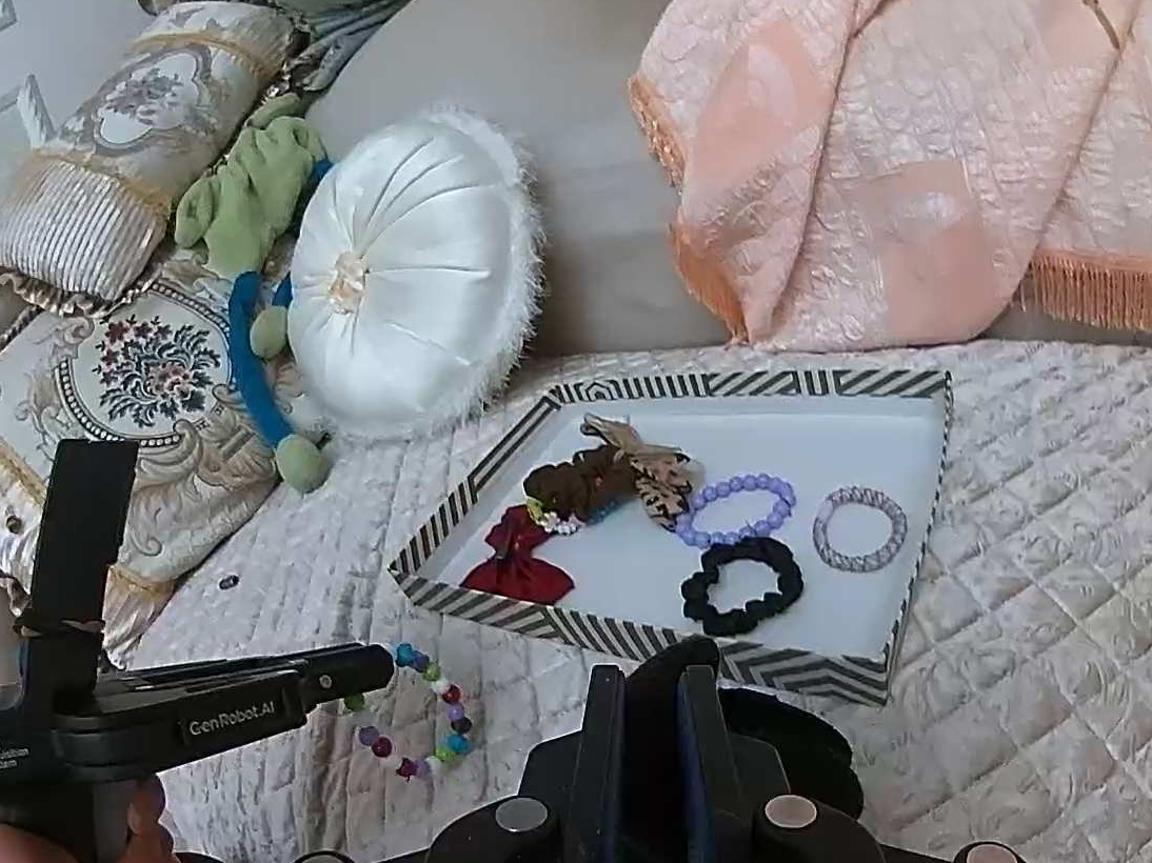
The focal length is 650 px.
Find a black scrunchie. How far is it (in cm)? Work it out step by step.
Position in the image: (762, 552)
Edge pixels: (683, 599), (801, 574)
Size in the image = √((801 − 683)² + (599 − 574)²) = 121 px
Actual size ≈ 6.3 cm
Depth = focal length × actual size / size in the image = 650 × 6.3 / 121 = 33.8 cm
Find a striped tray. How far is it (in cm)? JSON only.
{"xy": [820, 427], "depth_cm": 43.4}
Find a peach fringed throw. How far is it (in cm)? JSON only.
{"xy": [1107, 66], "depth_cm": 27.1}
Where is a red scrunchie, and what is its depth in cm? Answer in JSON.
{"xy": [516, 575], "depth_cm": 40.2}
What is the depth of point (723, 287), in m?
0.561
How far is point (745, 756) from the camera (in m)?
0.094
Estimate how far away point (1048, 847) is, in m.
0.185
